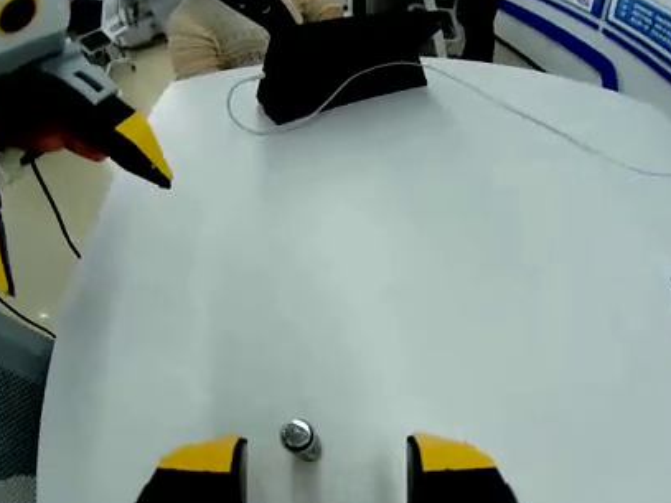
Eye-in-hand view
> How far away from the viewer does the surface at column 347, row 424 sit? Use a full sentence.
Seen from the camera, the surface at column 347, row 424 lies at a depth of 181 millimetres.
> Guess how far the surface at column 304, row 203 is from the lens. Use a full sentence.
The surface at column 304, row 203 lies at roughly 292 millimetres from the camera.
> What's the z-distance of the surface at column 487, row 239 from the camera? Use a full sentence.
The surface at column 487, row 239 appears at a camera distance of 263 millimetres.
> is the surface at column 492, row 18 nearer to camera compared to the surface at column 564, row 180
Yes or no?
no
